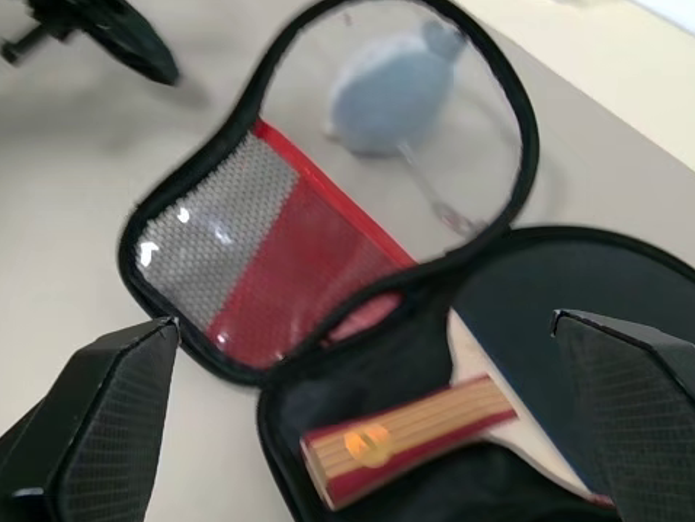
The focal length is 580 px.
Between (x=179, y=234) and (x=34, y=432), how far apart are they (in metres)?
0.252

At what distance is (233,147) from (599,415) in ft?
0.861

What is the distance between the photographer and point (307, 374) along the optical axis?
0.271m

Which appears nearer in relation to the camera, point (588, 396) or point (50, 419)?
point (50, 419)

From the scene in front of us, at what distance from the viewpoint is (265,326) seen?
297 millimetres

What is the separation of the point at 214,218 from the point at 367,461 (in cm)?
15.7

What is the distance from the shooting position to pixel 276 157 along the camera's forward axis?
32.3cm

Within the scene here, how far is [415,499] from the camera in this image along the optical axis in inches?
9.47

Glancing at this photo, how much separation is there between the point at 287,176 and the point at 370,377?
0.402 feet

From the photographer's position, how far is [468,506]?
24.0 centimetres

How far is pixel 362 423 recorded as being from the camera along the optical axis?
240mm

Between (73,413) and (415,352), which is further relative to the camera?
(415,352)

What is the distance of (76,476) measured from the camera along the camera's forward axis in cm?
6.1

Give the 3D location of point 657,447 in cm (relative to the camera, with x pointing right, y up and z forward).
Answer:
(4.1, -2.5, 7.7)

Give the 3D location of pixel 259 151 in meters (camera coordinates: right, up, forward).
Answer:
(-0.050, 0.061, 0.322)

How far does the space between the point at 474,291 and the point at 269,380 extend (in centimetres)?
12.2

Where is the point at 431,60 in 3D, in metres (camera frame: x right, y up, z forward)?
(0.049, 0.120, 0.352)

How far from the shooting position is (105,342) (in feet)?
0.269

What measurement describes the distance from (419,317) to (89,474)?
0.809 feet

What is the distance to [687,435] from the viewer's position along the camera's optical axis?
0.071m

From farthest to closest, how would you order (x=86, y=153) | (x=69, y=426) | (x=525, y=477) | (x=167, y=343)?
(x=86, y=153) → (x=525, y=477) → (x=167, y=343) → (x=69, y=426)

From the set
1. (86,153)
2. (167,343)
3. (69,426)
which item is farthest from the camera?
(86,153)
